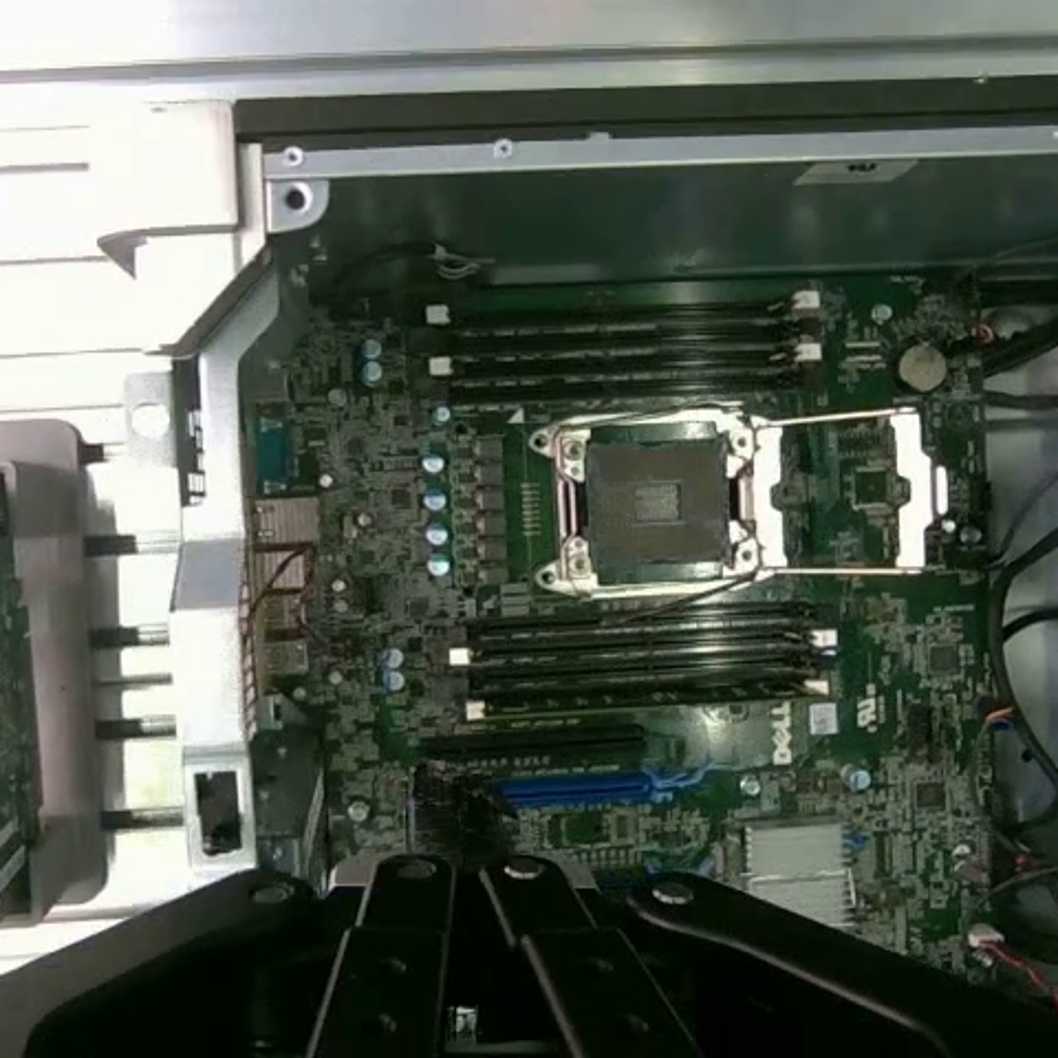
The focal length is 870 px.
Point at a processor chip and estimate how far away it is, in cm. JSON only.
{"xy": [657, 497], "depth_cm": 35.6}
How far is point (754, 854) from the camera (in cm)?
36.0
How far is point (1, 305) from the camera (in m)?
0.367
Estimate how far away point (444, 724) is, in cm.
35.8
